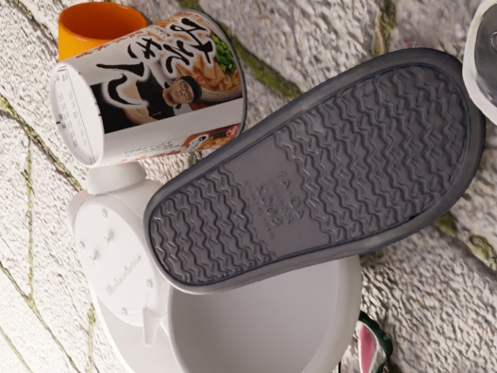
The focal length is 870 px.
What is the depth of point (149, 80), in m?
0.651
